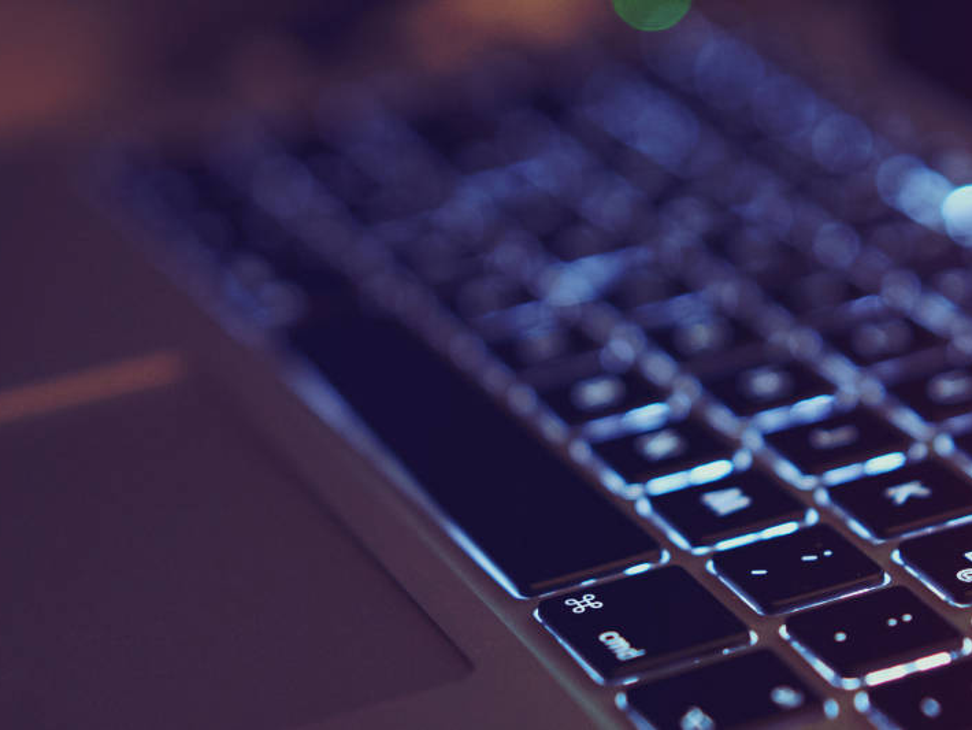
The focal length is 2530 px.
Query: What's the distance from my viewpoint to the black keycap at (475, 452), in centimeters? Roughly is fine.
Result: 33 cm
